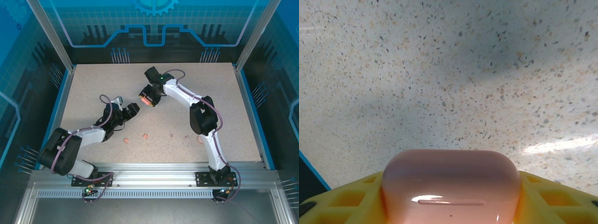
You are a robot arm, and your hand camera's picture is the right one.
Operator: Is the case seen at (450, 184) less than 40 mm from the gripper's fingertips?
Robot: Yep
